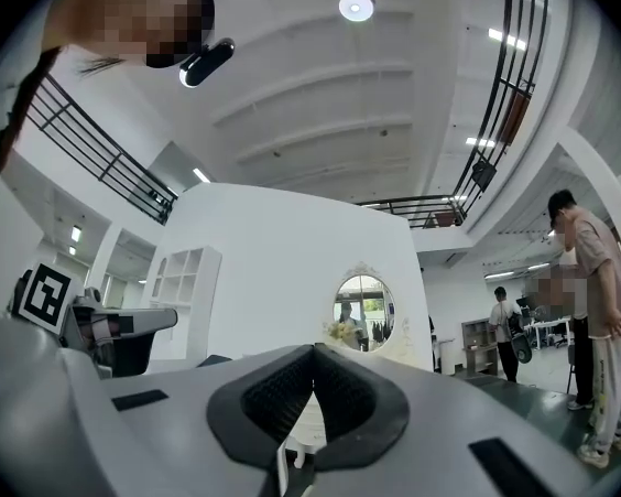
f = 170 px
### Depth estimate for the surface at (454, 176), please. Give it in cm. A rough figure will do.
Maybe 450 cm.

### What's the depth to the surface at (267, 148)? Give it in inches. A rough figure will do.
182 in.

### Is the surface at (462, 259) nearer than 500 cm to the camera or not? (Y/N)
Y

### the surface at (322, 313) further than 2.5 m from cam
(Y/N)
N

